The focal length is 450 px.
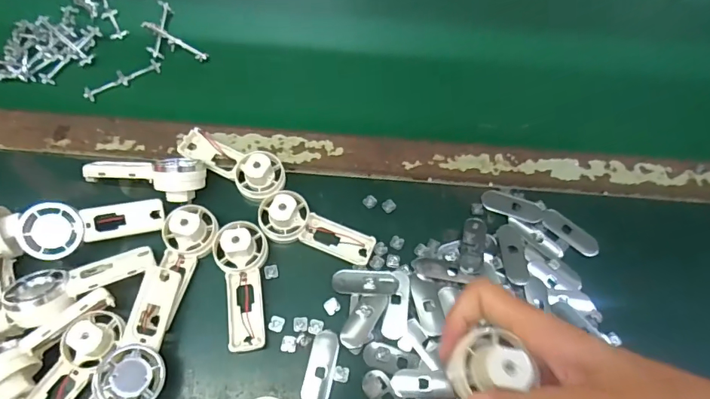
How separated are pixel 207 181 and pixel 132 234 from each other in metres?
0.069

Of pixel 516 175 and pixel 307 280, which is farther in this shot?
pixel 516 175

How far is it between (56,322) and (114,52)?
27.0 centimetres

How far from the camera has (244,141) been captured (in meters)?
0.394

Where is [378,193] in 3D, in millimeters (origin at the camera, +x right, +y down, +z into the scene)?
(20, -5, 380)

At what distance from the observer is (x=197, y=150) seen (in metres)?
0.382

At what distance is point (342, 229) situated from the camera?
0.356m

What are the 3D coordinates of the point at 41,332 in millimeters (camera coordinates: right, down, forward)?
(-204, 86, 292)

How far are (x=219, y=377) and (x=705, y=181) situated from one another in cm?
43.7

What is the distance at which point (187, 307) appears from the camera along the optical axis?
33.4cm

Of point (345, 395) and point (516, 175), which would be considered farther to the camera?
point (516, 175)

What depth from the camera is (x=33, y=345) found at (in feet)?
0.946

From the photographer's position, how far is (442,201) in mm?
380

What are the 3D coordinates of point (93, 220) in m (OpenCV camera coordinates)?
(-0.192, 0.015, 0.329)

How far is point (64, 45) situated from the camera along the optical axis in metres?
0.430

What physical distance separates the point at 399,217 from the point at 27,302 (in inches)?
10.52

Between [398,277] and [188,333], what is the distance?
0.524 ft

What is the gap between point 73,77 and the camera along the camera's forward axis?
42.3 centimetres

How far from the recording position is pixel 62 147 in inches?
15.08

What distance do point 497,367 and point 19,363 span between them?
0.288 metres
